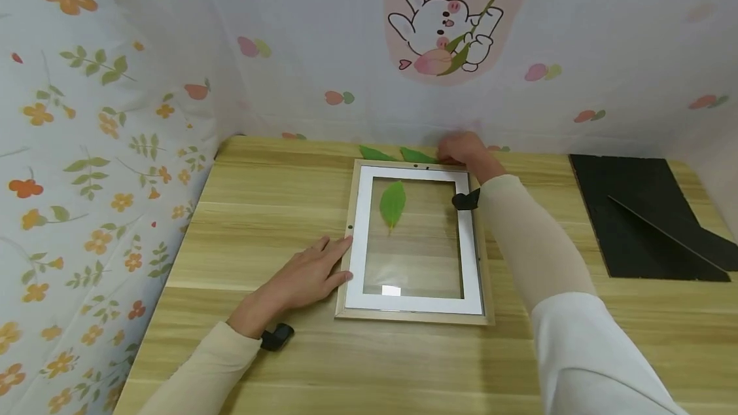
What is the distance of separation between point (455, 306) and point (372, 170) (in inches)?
12.09

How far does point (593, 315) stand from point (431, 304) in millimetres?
233

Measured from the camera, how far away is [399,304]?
463mm

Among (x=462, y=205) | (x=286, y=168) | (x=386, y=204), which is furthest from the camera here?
(x=286, y=168)

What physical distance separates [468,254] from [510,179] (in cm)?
15.6

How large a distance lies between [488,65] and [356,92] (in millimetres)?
211

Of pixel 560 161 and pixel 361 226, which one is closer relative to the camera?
pixel 361 226

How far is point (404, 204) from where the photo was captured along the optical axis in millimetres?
559

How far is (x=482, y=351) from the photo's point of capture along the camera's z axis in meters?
0.44

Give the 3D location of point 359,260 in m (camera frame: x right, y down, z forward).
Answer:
(-0.016, 0.096, 0.498)

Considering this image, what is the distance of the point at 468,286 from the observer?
1.581 ft

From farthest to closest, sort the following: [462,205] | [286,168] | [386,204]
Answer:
[286,168] → [386,204] → [462,205]

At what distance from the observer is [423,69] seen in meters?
0.48

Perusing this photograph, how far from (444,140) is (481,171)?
0.574ft

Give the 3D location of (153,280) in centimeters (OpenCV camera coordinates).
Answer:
(-34.6, 13.1, 50.4)

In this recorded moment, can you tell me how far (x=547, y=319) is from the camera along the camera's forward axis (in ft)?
0.94

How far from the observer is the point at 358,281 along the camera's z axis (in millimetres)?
479

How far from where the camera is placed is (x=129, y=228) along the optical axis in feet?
1.47

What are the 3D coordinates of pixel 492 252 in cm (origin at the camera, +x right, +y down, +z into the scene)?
(20.5, 8.4, 50.1)

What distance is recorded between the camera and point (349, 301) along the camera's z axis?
46.0cm

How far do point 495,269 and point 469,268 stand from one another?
4.1cm

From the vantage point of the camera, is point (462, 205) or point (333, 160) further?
point (333, 160)

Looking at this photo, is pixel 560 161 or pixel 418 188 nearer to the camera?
pixel 418 188
